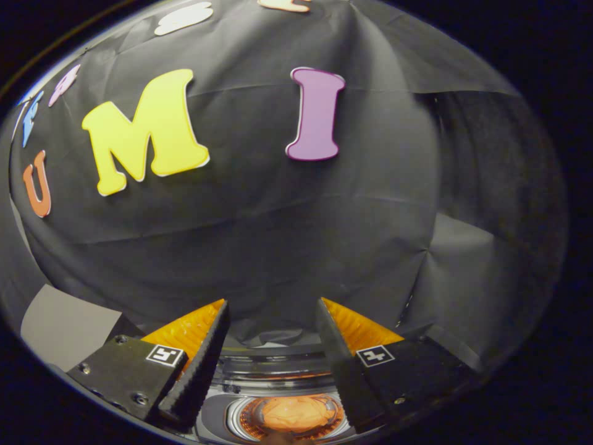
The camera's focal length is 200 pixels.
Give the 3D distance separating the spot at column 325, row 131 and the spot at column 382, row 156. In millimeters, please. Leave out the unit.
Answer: 163
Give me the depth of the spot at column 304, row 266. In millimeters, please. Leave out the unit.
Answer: 675
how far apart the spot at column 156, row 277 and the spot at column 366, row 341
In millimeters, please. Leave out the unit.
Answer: 745
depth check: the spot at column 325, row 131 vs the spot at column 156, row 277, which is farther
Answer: spot at column 156, row 277
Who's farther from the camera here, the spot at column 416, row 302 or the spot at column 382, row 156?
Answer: spot at column 416, row 302
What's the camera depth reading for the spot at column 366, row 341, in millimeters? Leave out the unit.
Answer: 83
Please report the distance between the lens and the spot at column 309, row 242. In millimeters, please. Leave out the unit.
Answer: 626
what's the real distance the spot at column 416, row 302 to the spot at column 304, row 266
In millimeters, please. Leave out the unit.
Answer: 435
